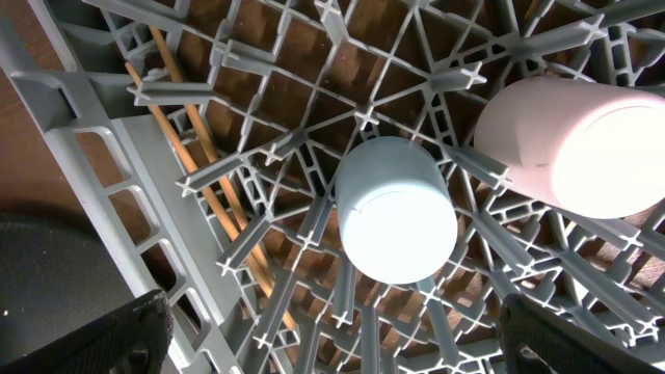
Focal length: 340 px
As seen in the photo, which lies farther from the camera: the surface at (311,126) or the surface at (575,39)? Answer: The surface at (311,126)
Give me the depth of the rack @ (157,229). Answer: 23 cm
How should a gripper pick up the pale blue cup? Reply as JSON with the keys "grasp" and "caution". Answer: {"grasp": "close the fingers gently around opposite sides of the cup and lift it straight up", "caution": "avoid catching the surrounding prongs, and don't squeeze hard in case it is breakable"}
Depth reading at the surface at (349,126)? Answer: 26 cm
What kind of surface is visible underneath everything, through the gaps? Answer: A brown, wood-like surface
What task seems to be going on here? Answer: Loading or unloading a dish rack
